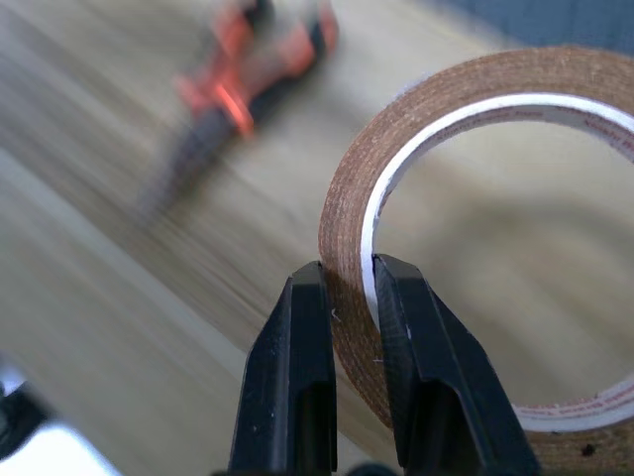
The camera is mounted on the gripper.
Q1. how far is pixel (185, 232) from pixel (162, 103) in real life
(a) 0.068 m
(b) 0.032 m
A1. a

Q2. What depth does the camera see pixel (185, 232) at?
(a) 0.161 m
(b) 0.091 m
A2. a

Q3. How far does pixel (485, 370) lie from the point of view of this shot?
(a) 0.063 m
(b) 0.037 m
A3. a

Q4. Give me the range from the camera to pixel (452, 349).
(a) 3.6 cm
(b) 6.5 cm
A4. b

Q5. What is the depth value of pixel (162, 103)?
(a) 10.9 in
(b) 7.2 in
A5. b

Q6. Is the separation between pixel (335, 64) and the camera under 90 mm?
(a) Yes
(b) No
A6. b

